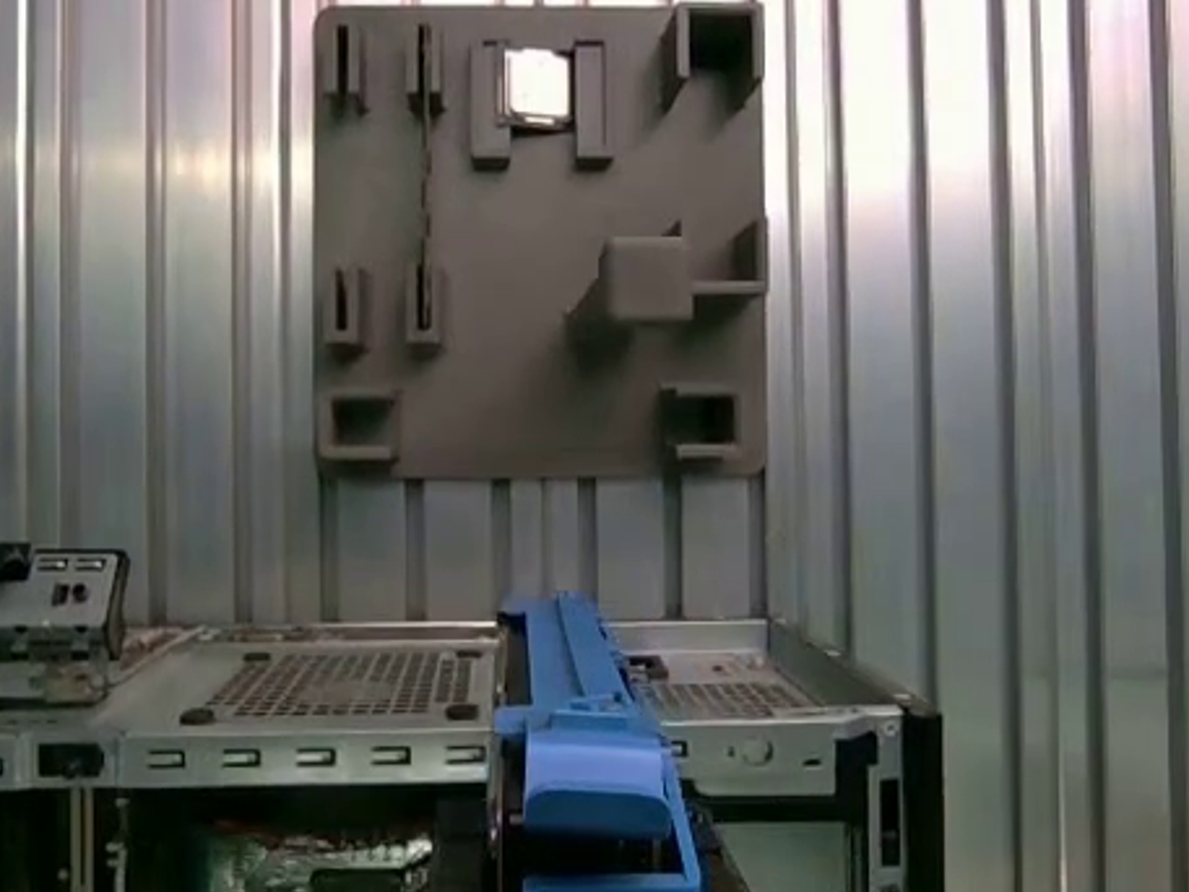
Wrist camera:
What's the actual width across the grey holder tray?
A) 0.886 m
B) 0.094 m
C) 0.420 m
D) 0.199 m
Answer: D
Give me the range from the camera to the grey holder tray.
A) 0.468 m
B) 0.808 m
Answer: A
